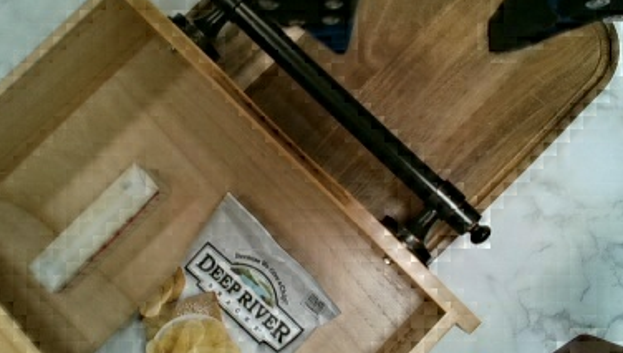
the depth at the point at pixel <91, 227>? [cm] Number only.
40.6

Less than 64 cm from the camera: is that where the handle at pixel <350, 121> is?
yes

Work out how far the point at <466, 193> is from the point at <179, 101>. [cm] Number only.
26.0

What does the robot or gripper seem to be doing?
Possibly opening or closing a wooden drawer.

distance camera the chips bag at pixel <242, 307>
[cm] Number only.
38.8

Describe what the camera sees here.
An open wooden drawer or box with a dark metal bar handle holds a Deep River chip bag and a pale, narrow rectangular item. Beside it is a brown wooden board with rounded corners on a white marbled surface. Dark gripper fingers show at the top edge.

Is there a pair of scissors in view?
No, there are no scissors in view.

